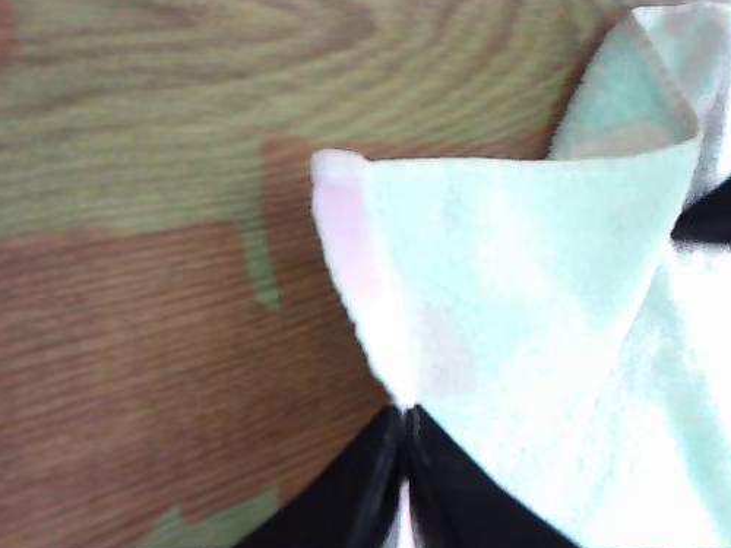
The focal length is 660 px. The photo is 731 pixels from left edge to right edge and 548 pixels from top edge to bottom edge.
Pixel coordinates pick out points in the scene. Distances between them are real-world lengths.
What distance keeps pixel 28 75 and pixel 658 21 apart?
222 millimetres

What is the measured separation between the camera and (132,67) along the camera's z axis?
0.475 feet

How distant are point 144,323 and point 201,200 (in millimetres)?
31

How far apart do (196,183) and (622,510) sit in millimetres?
186

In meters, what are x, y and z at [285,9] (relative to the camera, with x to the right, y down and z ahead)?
(-0.020, -0.066, 0.166)

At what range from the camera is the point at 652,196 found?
236 mm

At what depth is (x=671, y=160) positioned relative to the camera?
0.244 meters

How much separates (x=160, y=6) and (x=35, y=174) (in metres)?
0.047

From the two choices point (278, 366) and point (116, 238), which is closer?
point (116, 238)

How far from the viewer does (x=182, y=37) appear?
151mm

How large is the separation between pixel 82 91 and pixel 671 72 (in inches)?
8.35

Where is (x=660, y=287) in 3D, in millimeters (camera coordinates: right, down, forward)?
(110, 5, 246)

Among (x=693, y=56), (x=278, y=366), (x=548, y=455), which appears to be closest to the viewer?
(x=278, y=366)

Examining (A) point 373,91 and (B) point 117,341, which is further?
(A) point 373,91

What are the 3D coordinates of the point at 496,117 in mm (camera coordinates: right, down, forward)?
(41, -49, 208)

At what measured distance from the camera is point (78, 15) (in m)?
0.139

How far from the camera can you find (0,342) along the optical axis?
13.0 centimetres

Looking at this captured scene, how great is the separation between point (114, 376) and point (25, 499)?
0.028 metres

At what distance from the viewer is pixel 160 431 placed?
5.78 inches

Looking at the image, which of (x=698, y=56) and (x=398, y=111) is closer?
(x=398, y=111)

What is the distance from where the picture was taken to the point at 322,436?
17.1 cm

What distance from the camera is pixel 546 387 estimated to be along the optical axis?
0.686ft

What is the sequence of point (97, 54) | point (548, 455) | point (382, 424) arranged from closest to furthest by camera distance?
point (382, 424) → point (97, 54) → point (548, 455)
